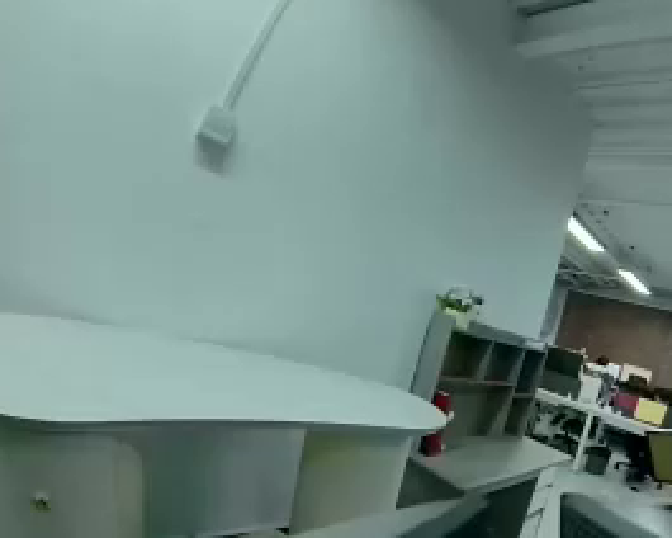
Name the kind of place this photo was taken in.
It was taken in an indoor office.
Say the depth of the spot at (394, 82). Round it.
~1.3 meters.
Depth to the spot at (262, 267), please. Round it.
~1.2 meters.
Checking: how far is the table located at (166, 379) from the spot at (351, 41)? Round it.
~1.1 meters.
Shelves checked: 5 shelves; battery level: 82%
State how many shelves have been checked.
5 shelves have been checked.
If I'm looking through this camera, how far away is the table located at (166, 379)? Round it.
~0.8 meters.
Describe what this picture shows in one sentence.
A tilted view of an office shows a pale curved-edge counter against a plain wall, with a grey shelf unit topped by a small plant and cluttered desks further back on the right.
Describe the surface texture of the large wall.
Smooth and plain
